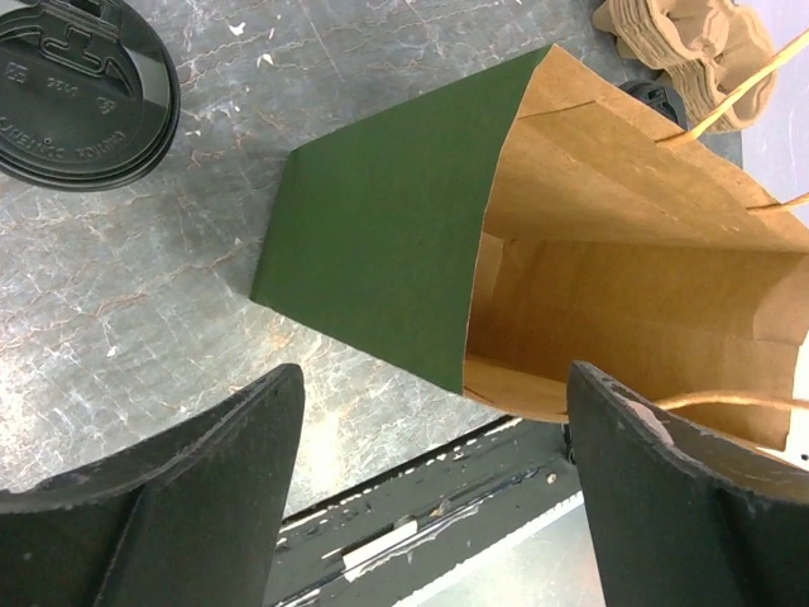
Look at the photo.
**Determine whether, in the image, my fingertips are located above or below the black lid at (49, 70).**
Below

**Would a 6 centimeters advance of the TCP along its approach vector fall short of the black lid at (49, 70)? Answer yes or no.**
Yes

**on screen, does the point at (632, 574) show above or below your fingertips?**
Below

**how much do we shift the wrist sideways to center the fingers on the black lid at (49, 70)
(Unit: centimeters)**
Left: 15.6 centimeters

